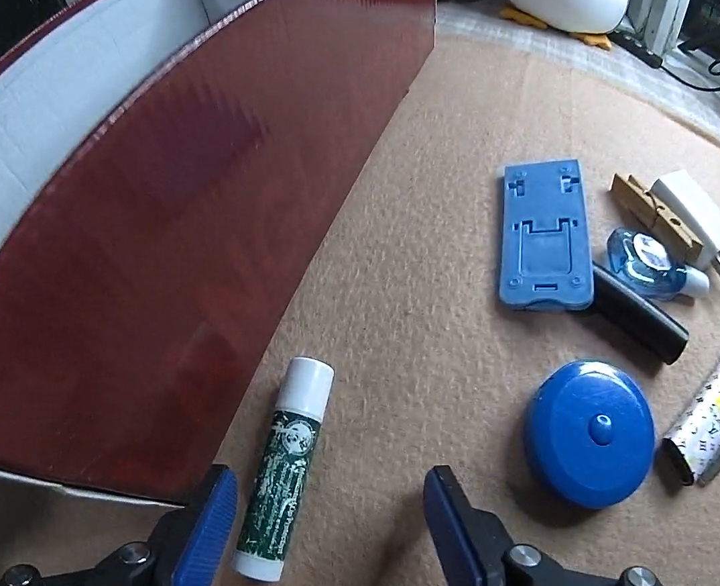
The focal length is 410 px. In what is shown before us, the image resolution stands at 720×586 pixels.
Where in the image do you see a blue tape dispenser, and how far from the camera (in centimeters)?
[590,435], 11.0 centimeters

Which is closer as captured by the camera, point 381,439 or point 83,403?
point 83,403

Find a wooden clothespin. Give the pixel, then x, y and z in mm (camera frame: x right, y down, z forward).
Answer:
(655,213), at (136, -43, 153)

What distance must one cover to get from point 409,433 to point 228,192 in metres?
0.090

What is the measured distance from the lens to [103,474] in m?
0.071

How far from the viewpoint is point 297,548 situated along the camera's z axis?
109 mm

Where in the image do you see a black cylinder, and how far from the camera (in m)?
(639, 317), 0.132 m

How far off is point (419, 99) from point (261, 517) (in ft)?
0.727

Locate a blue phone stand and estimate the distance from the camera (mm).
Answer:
[545,237], 152 mm

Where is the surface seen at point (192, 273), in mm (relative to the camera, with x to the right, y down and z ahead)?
(-38, -5, 90)

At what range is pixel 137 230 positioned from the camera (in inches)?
2.71

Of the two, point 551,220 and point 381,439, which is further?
point 551,220

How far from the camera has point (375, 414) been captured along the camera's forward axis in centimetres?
13.1

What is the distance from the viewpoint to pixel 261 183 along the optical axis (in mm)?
108

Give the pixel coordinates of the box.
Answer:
(166, 250)

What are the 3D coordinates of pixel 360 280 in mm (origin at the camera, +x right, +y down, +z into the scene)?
(0, -5, 158)

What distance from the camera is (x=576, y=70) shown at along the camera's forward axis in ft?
0.825

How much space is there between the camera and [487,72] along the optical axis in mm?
240

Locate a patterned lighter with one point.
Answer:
(716,411)

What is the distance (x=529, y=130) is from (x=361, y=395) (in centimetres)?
17.3

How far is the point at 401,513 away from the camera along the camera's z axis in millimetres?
114

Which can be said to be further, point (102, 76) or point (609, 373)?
point (102, 76)

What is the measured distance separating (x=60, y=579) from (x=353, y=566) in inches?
3.35
